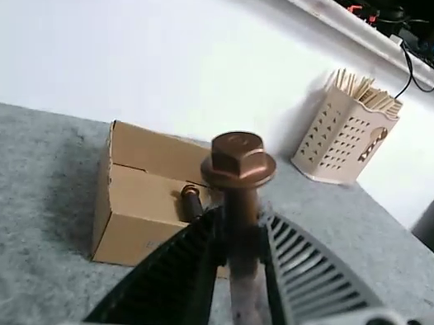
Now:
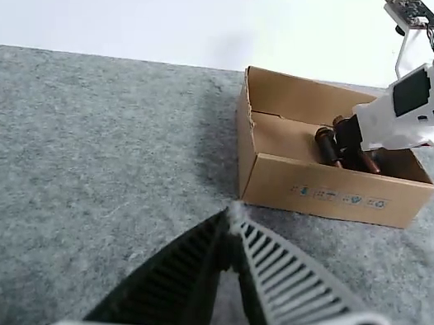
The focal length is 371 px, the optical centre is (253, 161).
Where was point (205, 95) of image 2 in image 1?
[64, 144]
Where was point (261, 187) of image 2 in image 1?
[115, 244]
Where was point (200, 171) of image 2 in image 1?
[48, 226]
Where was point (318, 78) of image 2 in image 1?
[188, 136]
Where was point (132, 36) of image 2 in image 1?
out of view
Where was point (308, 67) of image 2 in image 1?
[178, 125]
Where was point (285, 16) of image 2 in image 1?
[156, 76]
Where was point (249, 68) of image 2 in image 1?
[115, 122]
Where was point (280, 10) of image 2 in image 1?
[152, 70]
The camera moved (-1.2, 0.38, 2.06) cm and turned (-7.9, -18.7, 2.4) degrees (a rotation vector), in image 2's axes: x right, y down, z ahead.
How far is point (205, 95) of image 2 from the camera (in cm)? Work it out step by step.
Same point in image 1: (64, 144)
Lens distortion: small
With the camera's turn undone = (64, 144) rotated by (7.9, 18.7, -2.4) degrees = (196, 101)
Parallax in x = 196 − 205 = -9 px, too small to triangulate
Depth by eye ≈ 42.6 cm
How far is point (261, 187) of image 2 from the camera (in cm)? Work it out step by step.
Same point in image 1: (115, 244)
Lens distortion: small
With the camera's turn undone = (115, 244) rotated by (7.9, 18.7, -2.4) degrees = (246, 191)
Parallax in x = 246 − 261 = -15 px
Pixels from centre = 246 − 253 = -7 px
Depth = (focal length × move right − pixels from centre × move ahead) / parallax = (371 × (-1.2) − (-7) × 2.06) / (-15) = (-445.2 − (-14.42)) / (-15) = -430.78 / (-15) = 28.7 cm
